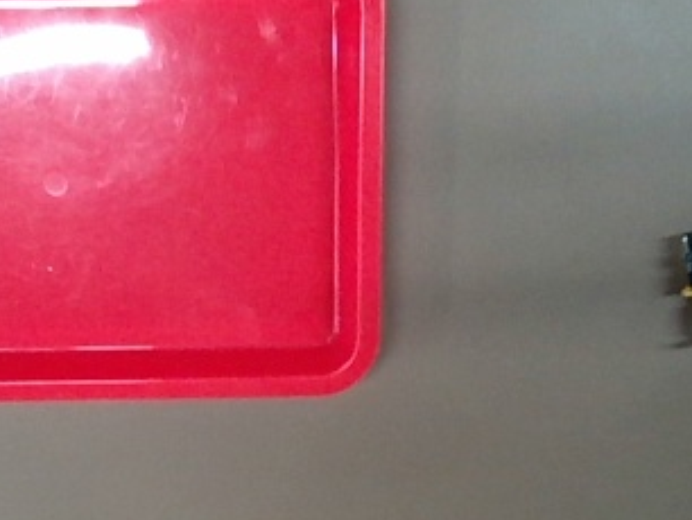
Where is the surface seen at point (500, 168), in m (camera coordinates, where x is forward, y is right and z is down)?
(0.557, 0.093, -0.055)

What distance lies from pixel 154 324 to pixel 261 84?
163 mm

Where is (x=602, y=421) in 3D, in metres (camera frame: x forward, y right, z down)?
(0.598, 0.168, 0.108)

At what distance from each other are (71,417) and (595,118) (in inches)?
14.97

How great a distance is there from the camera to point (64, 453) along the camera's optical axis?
561 mm

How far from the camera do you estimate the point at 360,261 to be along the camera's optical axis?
1.744ft

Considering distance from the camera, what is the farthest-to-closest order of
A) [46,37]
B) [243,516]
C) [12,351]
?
[243,516], [12,351], [46,37]

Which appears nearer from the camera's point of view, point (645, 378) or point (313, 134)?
point (313, 134)

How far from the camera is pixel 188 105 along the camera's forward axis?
1.726 ft

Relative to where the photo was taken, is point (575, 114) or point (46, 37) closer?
point (46, 37)

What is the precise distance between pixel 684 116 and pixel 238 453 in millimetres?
349

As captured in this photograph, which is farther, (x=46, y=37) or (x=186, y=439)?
(x=186, y=439)

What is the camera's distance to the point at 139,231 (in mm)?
537

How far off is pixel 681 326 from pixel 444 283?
0.519ft

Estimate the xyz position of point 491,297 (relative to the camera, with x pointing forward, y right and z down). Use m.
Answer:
(0.573, 0.091, 0.025)

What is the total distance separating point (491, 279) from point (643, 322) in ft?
0.34

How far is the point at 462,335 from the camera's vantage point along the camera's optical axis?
1.888 ft

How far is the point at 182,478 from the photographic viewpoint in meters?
0.57

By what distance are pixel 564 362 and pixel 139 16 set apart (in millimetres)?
344

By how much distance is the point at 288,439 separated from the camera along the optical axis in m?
0.58

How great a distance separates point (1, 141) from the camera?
1.698 feet

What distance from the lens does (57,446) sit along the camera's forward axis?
0.56m

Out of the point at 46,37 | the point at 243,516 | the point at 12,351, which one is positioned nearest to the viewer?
the point at 46,37
